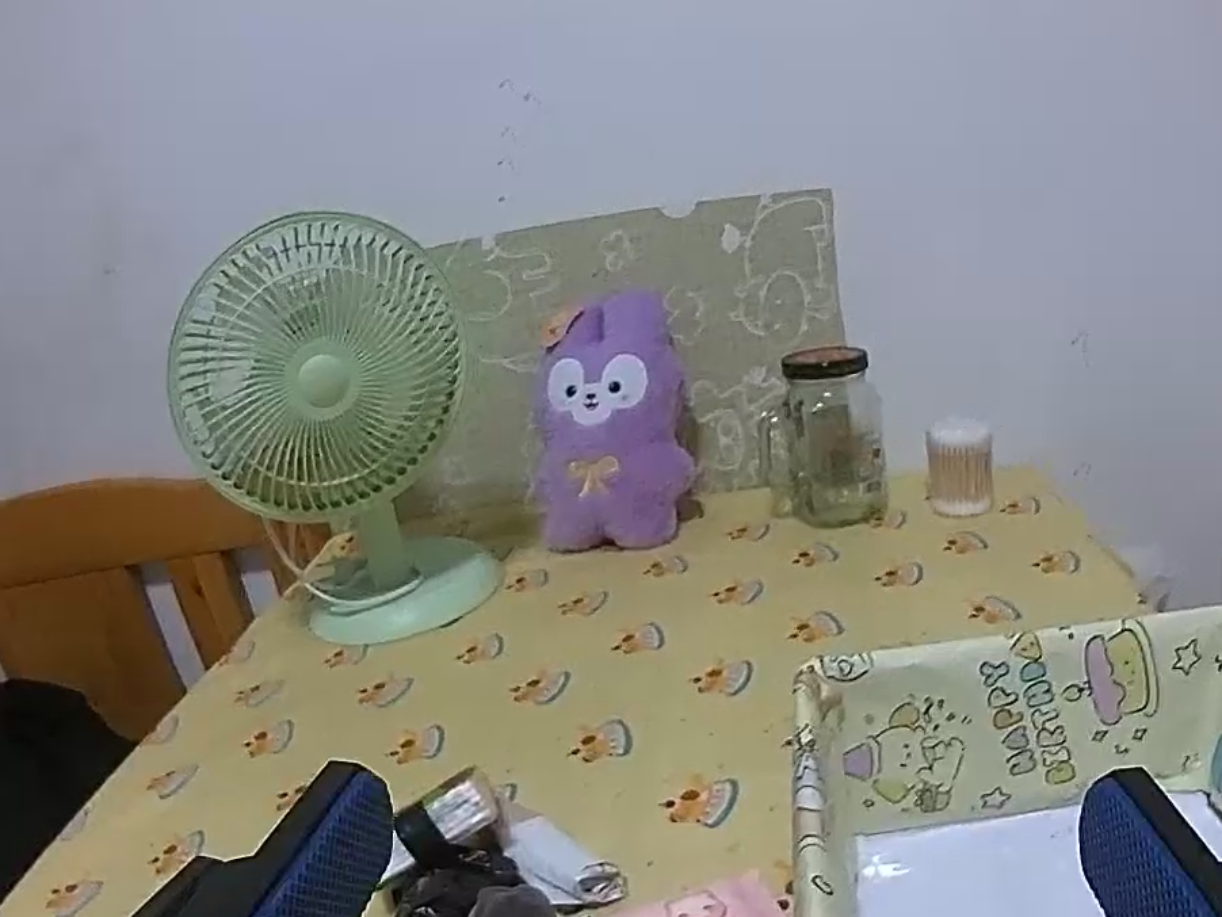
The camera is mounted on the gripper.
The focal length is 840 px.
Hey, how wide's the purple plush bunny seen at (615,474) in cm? 12.3
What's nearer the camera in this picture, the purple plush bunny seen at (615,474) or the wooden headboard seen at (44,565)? purple plush bunny
